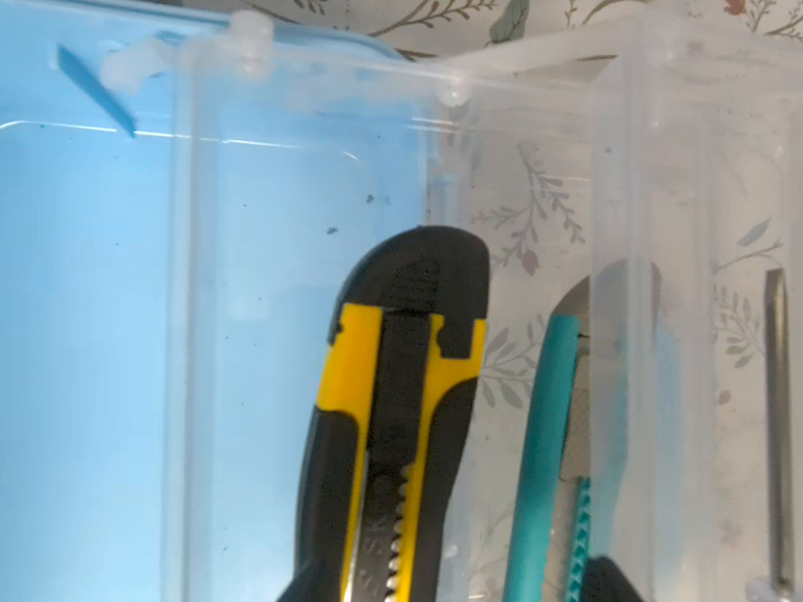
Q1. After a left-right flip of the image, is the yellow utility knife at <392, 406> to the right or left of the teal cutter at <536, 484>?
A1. Right.

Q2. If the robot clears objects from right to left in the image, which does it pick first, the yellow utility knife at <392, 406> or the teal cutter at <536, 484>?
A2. The teal cutter.

